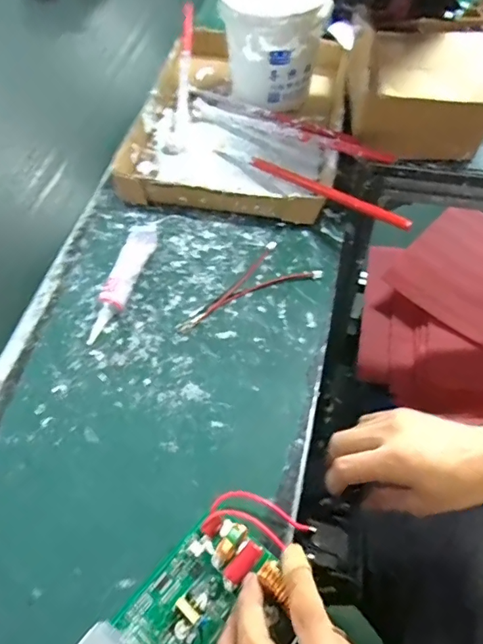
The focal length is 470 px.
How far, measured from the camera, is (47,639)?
0.312 meters

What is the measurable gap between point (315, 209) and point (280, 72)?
204 millimetres

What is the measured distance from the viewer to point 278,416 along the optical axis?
392 millimetres

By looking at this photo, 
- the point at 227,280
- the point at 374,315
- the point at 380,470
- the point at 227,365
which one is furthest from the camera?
the point at 374,315

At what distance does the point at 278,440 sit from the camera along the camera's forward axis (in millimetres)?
381

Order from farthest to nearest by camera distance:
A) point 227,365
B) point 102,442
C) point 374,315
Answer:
point 374,315 > point 227,365 > point 102,442

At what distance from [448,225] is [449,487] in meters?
0.764

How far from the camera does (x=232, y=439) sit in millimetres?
381

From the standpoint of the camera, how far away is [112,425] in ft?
1.271

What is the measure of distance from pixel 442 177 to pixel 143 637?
0.538 meters

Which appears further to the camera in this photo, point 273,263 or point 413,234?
point 413,234

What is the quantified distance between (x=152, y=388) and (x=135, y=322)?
0.240 feet

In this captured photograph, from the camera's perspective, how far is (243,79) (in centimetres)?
60.6

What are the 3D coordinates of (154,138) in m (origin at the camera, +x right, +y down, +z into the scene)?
(-0.111, -0.231, 0.588)

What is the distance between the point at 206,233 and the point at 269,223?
6.9cm

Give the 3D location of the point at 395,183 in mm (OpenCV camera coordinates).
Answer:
(190, -171, 574)

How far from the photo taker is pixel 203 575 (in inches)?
12.80

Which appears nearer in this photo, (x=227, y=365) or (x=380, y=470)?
(x=380, y=470)

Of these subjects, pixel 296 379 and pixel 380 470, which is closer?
pixel 380 470

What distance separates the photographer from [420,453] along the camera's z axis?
335mm

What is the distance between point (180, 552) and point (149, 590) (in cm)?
3.1

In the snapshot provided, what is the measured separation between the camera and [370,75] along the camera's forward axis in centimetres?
46.5

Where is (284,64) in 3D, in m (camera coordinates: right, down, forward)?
(0.052, -0.309, 0.560)
